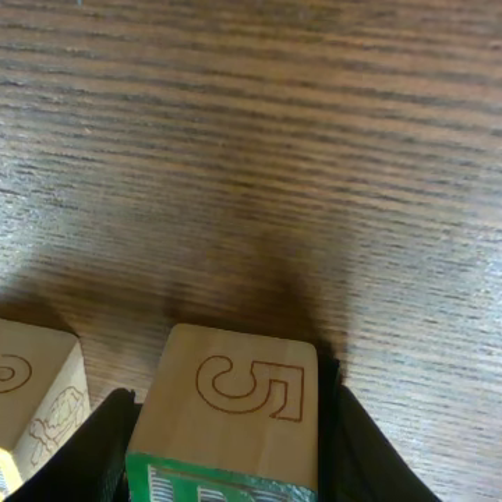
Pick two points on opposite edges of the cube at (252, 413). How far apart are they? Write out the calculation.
True size ≈ 3.0 cm
Edges: (141, 413), (317, 413)
Size in pixels = 317 − 141 = 176 px
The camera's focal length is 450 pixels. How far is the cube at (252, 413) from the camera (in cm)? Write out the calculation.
Distance = focal length × true size / size in pixels = 450 × 3.0 / 176 = 7.7 cm
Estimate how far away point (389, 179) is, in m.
0.069
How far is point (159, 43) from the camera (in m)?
0.065
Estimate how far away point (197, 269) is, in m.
0.087
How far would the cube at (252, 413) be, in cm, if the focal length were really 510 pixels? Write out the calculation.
Distance = focal length × true size / size in pixels = 510 × 3.0 / 176 = 8.7 cm
